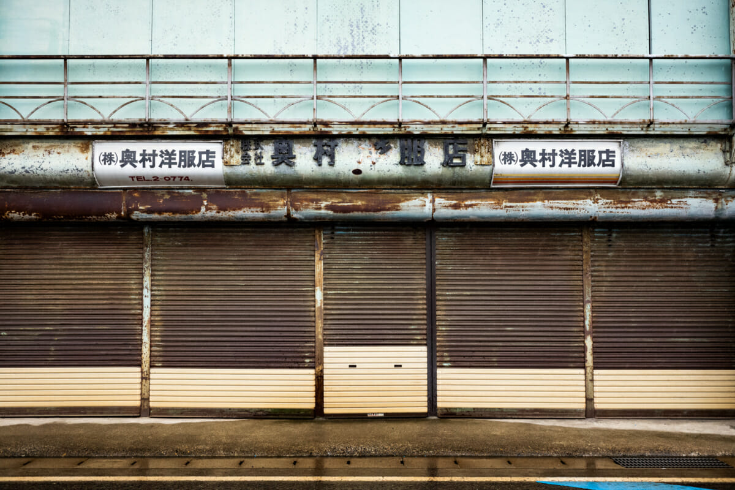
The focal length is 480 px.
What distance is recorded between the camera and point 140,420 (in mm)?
8281

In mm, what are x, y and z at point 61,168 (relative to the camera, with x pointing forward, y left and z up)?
(7996, 5137, 1291)

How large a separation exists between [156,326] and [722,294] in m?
10.1

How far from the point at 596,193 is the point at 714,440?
13.9 feet

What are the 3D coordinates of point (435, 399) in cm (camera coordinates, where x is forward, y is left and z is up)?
(844, -120, -274)

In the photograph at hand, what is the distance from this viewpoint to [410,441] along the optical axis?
727 centimetres

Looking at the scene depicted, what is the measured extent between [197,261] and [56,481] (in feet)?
12.5

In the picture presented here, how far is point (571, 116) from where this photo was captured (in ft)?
27.9

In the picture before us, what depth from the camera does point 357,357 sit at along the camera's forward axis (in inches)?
332

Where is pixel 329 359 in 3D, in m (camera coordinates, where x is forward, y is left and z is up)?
(8.42, 0.67, -2.03)

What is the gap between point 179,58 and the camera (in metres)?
8.26

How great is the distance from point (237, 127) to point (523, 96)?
5014 millimetres

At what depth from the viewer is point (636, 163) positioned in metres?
7.99

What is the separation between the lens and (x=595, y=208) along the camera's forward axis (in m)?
8.12

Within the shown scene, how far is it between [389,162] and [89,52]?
581cm

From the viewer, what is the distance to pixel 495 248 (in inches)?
339

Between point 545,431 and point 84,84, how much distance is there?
32.3 ft

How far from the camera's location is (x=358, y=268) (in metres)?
8.56
